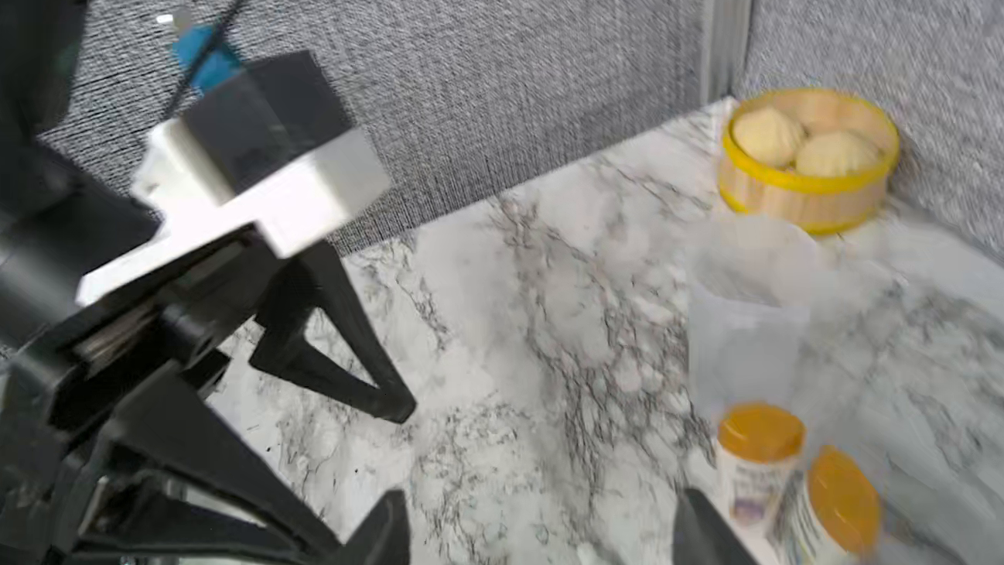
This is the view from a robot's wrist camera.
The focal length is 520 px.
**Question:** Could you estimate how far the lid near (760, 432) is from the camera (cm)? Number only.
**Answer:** 26.6

